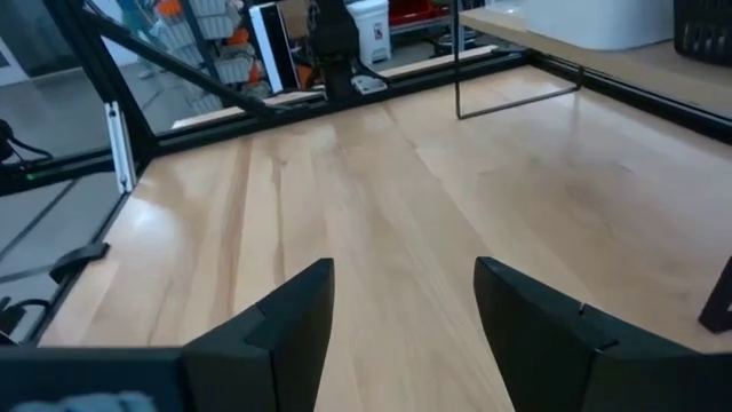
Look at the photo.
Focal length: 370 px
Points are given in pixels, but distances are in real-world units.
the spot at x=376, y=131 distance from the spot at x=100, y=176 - 19in
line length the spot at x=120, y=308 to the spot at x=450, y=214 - 13in
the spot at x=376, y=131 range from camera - 23in
